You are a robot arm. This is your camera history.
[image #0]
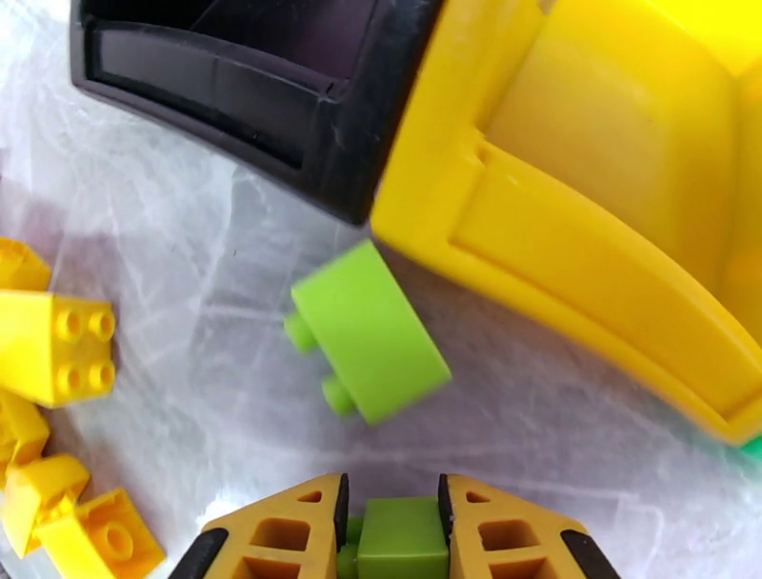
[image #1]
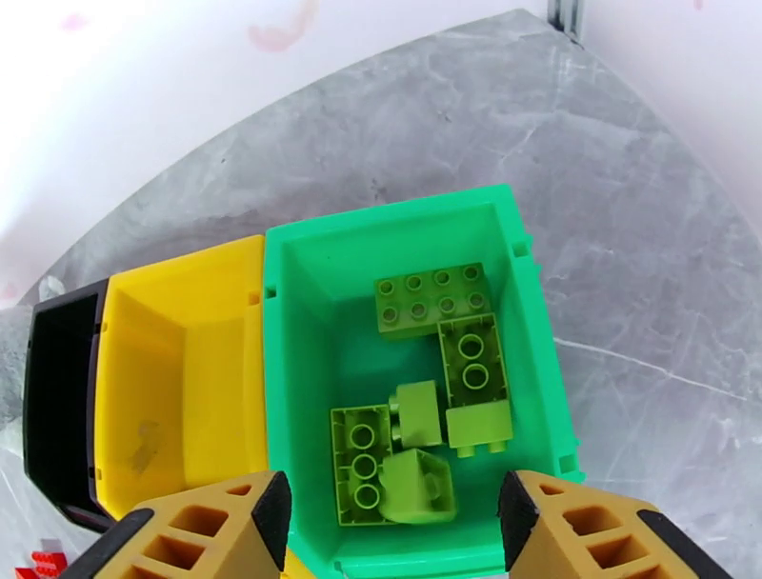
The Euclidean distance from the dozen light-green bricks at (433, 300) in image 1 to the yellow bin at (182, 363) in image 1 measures 18.2 cm.
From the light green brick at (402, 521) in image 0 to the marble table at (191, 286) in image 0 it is 8.7 cm.
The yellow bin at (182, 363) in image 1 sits 25.7 cm from the camera.
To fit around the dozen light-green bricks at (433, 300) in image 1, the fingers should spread 3.5 cm.
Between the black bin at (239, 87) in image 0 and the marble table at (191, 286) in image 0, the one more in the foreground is the black bin.
